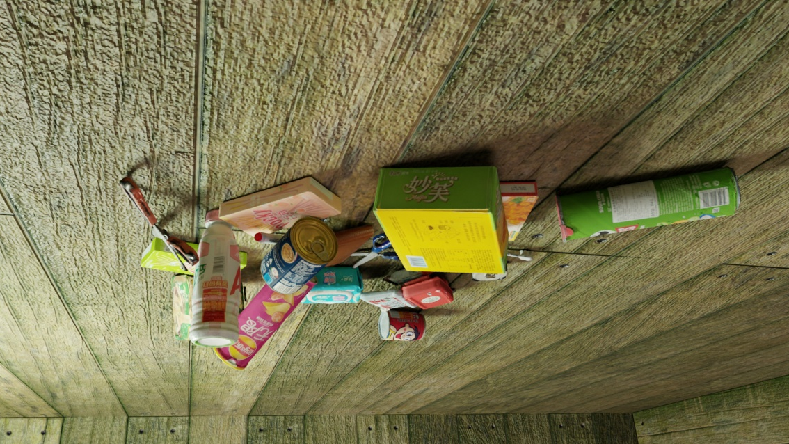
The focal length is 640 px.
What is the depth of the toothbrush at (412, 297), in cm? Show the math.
Edge pixels: (370, 297), (452, 293)
Actual size across the line of sight ≈ 17.6 cm
Size in pixels = √((452 - 370)² + (297 - 293)²) = 82 px
Distance from the camera = focal length · actual size / size in pixels = 640 · 17.6 / 82 = 137.4 cm
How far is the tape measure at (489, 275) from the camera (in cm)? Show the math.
Edge pixels: (472, 278), (506, 269)
Actual size across the line of sight ≈ 6.4 cm
Size in pixels = √((506 - 472)² + (278 - 269)²) = 35 px
Distance from the camera = focal length · actual size / size in pixels = 640 · 6.4 / 35 = 117.0 cm
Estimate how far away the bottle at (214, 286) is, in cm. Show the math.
Edge pixels: (218, 209), (204, 346)
Actual size across the line of sight ≈ 19.8 cm
Size in pixels = √((218 - 204)² + (346 - 209)²) = 138 px
Distance from the camera = focal length · actual size / size in pixels = 640 · 19.8 / 138 = 91.8 cm
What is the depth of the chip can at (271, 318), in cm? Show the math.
Edge pixels: (313, 278), (236, 369)
Actual size across the line of sight ≈ 21.0 cm
Size in pixels = √((313 - 236)² + (369 - 278)²) = 119 px
Distance from the camera = focal length · actual size / size in pixels = 640 · 21.0 / 119 = 112.9 cm
